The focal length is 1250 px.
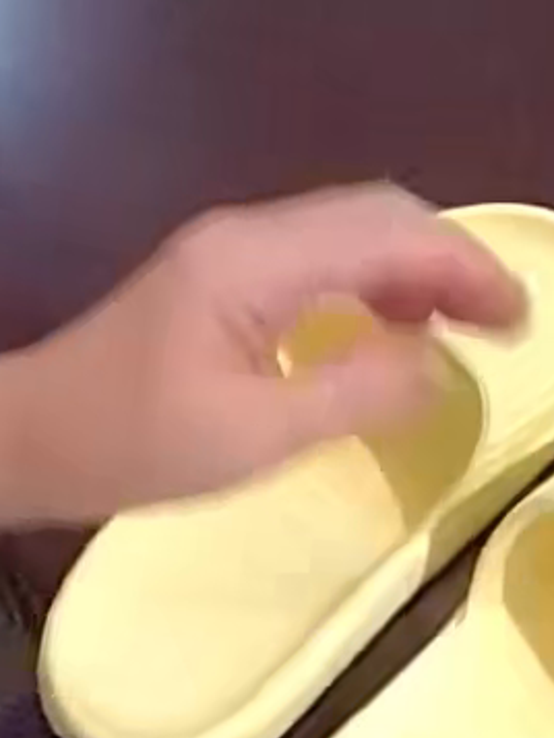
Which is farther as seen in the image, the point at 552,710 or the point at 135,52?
the point at 135,52

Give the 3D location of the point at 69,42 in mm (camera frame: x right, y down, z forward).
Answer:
(-136, -213, 810)

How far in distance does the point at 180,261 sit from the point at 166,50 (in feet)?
1.77

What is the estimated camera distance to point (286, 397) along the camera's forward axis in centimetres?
30.4

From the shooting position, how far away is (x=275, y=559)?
0.41m

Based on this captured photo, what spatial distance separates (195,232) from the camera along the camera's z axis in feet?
1.02

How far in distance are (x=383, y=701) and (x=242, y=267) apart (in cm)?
15.6

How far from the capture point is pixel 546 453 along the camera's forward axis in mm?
435

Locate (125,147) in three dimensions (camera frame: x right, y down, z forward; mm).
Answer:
(-105, -153, 864)

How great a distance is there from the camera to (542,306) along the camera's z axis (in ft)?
1.41

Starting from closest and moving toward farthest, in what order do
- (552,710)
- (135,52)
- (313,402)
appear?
(313,402)
(552,710)
(135,52)

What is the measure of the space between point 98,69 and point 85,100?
0.03 metres

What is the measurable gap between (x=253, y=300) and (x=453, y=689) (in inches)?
6.21

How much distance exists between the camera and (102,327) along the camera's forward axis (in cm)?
31.4

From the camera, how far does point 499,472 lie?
419mm

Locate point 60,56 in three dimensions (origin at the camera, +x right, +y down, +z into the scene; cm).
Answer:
(-14.3, -20.6, 82.1)

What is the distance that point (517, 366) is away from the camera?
412 mm

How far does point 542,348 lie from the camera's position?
42.2 centimetres

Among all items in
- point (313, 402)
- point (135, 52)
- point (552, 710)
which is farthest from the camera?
point (135, 52)

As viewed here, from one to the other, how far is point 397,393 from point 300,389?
23mm

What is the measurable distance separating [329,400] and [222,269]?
41 mm

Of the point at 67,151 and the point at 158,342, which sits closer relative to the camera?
the point at 158,342
